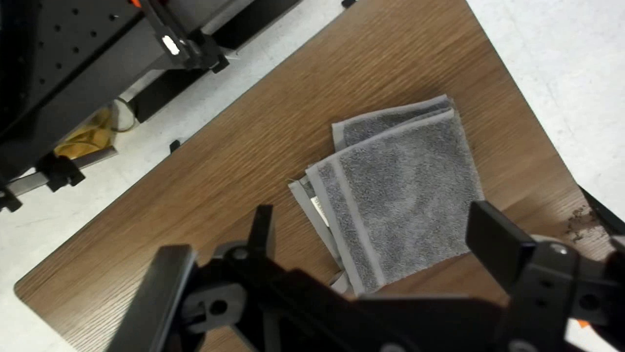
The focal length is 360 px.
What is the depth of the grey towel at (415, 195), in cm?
40.6
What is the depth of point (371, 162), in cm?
39.4
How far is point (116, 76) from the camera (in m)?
0.388
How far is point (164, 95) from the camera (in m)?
1.082
